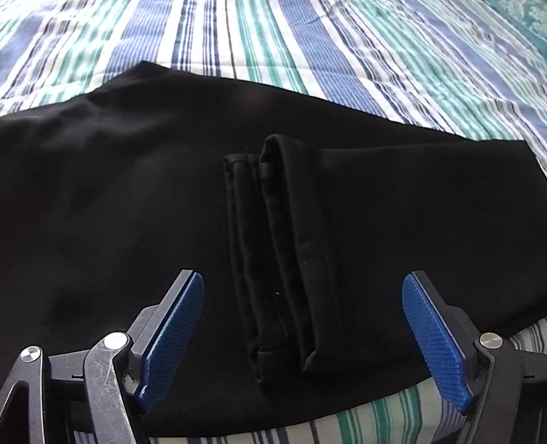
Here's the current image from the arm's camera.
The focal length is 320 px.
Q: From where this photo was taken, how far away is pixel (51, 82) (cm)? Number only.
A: 24.8
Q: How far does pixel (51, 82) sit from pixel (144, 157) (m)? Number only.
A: 0.186
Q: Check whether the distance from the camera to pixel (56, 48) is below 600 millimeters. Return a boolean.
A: true
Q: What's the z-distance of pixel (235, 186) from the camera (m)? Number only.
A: 0.183
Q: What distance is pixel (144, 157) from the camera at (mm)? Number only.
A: 189
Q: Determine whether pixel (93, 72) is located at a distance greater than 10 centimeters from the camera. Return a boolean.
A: true
